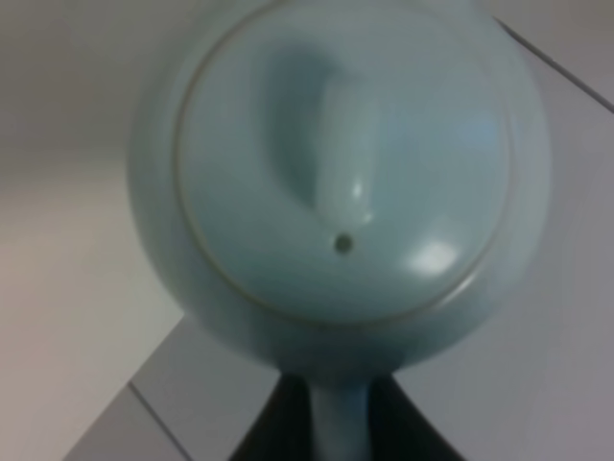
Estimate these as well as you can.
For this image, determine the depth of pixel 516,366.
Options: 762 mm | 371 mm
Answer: 371 mm
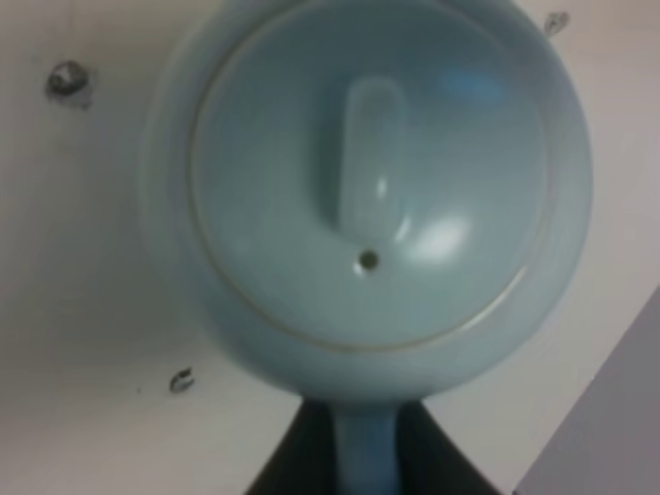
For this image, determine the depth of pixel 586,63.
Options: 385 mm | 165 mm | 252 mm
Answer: 252 mm
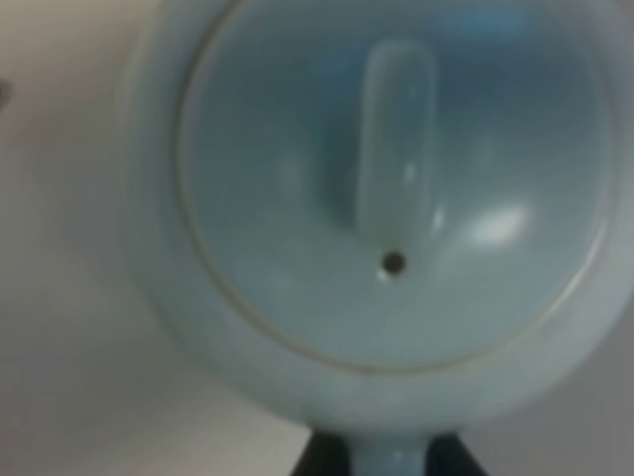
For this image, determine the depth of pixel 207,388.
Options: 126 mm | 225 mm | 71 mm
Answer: 225 mm
